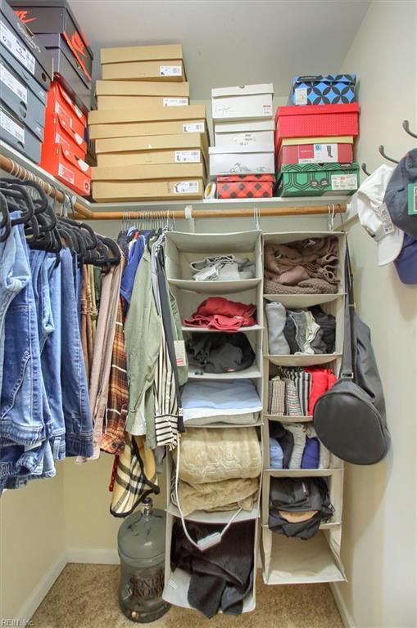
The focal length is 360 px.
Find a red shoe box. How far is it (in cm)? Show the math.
Location: (316, 121)
Edges: (276, 125), (358, 117)
Size in the image = sqrt((358 - 276)**2 + (125 - 117)**2) = 82 px
True size ~ 31.0 cm
Depth = focal length * true size / size in the image = 360 * 31.0 / 82 = 136.1 cm
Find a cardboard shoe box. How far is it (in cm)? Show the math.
Location: (148, 128)
Edges: (89, 132), (206, 127)
Size in the image = sqrt((206 - 89)**2 + (132 - 127)**2) = 117 px
True size ~ 45.1 cm
Depth = focal length * true size / size in the image = 360 * 45.1 / 117 = 138.8 cm
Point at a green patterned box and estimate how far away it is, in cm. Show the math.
Location: (317, 179)
Edges: (277, 181), (358, 177)
Size in the image = sqrt((358 - 277)**2 + (181 - 177)**2) = 81 px
True size ~ 30.4 cm
Depth = focal length * true size / size in the image = 360 * 30.4 / 81 = 135.1 cm
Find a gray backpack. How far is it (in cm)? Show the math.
Location: (354, 396)
Edges: (347, 251), (355, 464)
Size in the image = sqrt((355 - 347)**2 + (464 - 251)**2) = 213 px
True size ~ 69.2 cm
Depth = focal length * true size / size in the image = 360 * 69.2 / 213 = 117.0 cm
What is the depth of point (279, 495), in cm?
136.0
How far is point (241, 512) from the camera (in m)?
1.332
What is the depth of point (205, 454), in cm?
126.5
